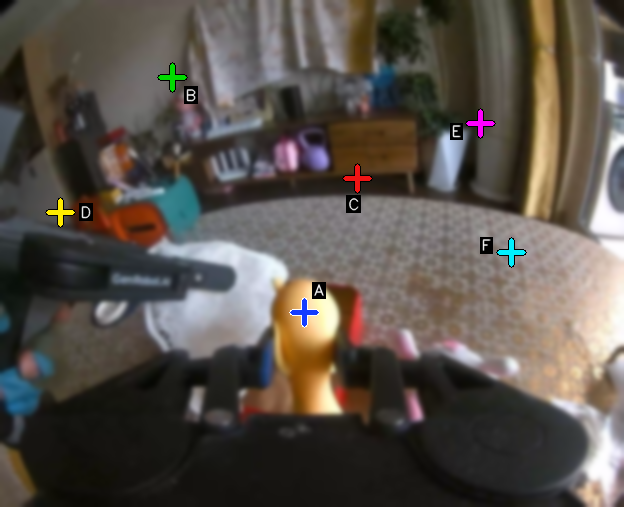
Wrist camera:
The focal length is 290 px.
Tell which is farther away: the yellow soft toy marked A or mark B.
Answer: mark B
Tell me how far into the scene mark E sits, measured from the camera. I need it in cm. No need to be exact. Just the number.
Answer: 131
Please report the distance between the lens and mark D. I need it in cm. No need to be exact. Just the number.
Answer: 232
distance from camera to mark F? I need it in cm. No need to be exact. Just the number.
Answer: 44
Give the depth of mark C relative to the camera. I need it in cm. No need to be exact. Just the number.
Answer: 182
